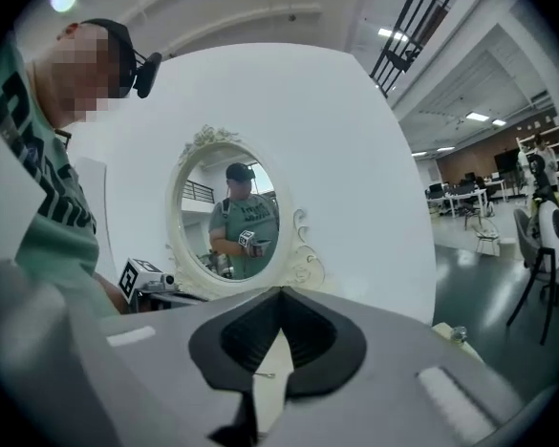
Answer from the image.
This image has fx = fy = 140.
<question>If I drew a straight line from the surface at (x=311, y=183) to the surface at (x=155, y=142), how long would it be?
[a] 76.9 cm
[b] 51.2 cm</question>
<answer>a</answer>
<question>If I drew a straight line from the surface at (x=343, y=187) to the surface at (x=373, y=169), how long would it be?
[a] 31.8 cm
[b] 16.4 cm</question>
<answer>b</answer>
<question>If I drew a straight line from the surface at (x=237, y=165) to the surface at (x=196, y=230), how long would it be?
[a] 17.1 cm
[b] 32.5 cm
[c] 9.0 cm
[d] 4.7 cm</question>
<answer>b</answer>
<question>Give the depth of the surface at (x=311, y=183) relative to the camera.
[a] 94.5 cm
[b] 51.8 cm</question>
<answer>b</answer>
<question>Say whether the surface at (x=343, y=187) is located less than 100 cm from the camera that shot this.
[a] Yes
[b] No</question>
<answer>a</answer>
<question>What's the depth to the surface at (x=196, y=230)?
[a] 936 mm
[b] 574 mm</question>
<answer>b</answer>
